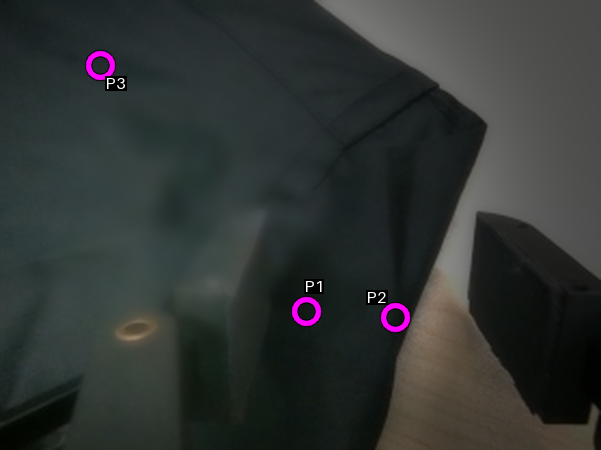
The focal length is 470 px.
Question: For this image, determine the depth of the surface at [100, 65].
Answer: 13.6 centimeters

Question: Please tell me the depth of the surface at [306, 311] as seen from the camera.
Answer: 9.9 centimeters

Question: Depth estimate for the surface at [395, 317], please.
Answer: 10.6 centimeters

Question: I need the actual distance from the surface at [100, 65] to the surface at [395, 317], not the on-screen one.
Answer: 10.7 centimeters

